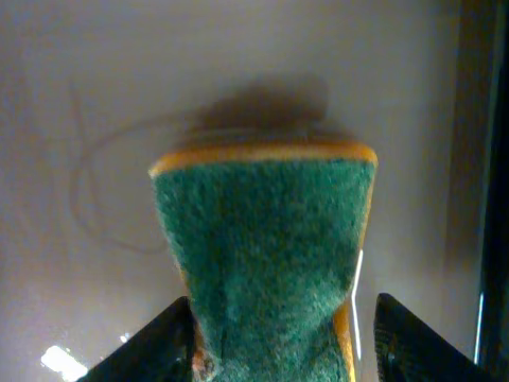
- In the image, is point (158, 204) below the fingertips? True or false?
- False
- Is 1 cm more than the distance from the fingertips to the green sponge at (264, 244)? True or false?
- False
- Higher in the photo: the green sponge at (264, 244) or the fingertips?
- The green sponge at (264, 244)
